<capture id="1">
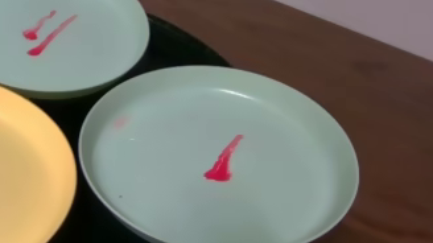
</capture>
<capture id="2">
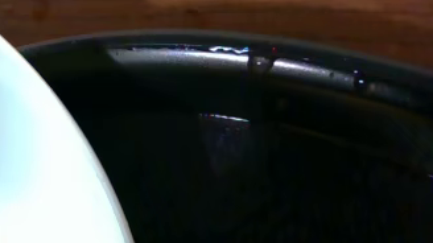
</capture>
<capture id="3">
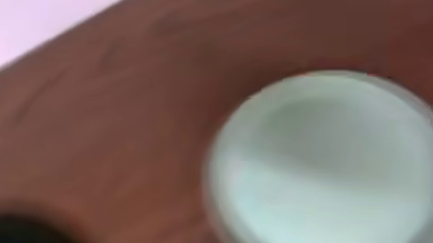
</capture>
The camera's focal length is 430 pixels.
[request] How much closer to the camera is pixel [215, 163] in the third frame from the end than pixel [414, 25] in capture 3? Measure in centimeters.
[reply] 13.5 centimetres
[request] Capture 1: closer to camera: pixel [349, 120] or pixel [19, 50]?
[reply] pixel [19, 50]
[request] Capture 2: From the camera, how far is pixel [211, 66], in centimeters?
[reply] roughly 9.8 centimetres
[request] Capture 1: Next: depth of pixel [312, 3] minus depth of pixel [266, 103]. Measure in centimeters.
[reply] roughly 24.4 centimetres
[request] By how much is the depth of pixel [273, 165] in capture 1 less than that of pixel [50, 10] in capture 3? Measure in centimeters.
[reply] 21.8 centimetres
